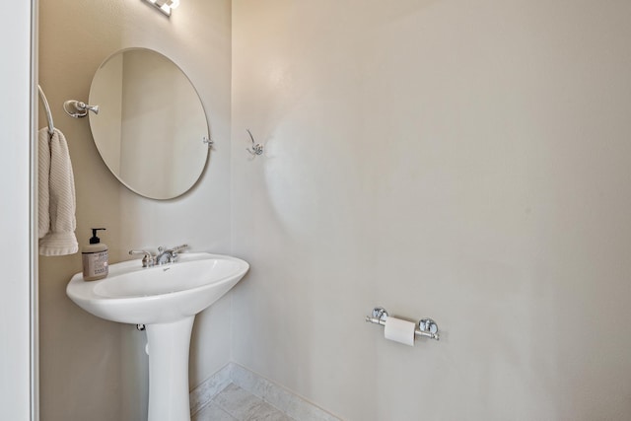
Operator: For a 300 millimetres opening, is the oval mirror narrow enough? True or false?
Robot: false
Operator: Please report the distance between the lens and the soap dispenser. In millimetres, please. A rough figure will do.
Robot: Depth: 859 millimetres.
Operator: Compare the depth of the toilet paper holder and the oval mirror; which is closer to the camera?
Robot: The toilet paper holder is closest.
